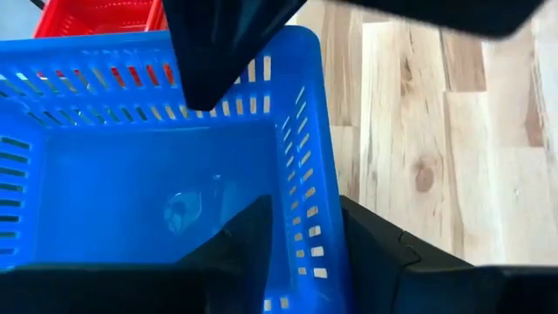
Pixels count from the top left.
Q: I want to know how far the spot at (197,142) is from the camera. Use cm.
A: It's roughly 16 centimeters from the lens.
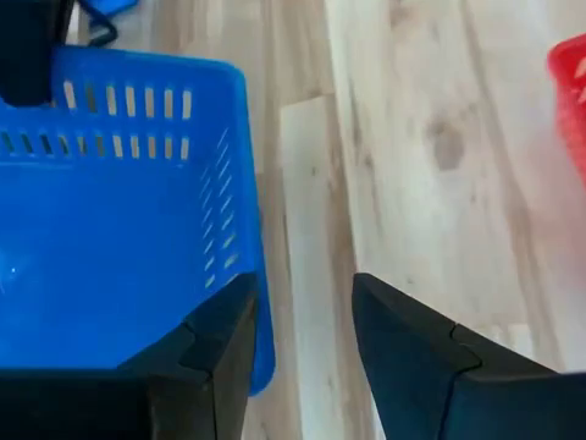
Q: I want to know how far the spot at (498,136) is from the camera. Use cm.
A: It's roughly 24 centimeters from the lens.
